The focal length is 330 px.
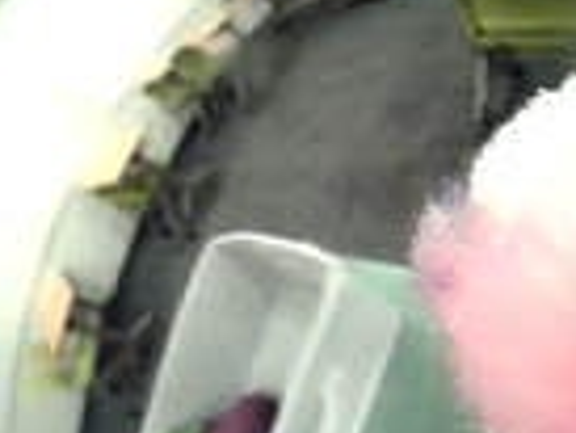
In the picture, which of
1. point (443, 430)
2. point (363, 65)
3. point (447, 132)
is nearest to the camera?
point (443, 430)

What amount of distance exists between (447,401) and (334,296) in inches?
7.64

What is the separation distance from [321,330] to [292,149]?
177.7 cm

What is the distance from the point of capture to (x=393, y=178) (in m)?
1.447

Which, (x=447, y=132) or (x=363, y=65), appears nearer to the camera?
(x=447, y=132)

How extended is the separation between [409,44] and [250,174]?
4.316 feet

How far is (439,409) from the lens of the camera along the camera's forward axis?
11.75 inches

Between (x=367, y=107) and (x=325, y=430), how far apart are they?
1782mm

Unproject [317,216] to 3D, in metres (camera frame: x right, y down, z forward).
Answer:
(0.142, -0.003, 1.585)

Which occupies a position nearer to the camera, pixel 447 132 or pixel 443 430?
pixel 443 430

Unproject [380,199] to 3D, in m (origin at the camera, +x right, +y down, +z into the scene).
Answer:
(0.408, -0.084, 1.429)

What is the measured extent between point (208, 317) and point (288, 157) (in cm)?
161.1

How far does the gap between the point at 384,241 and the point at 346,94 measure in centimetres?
108.8

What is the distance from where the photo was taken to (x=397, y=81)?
1782mm

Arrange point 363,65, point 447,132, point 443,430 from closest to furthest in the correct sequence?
point 443,430
point 447,132
point 363,65

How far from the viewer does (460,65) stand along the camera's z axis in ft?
5.222

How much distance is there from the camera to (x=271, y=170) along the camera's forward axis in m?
1.986

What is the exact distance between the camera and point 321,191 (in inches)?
65.28

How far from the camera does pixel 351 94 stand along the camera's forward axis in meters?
1.948

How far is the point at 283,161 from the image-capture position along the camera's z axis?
1.963 meters

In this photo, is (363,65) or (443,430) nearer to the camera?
(443,430)

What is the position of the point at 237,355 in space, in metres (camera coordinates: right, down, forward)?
(-0.077, 0.202, 0.449)

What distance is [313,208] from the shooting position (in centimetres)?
163.6
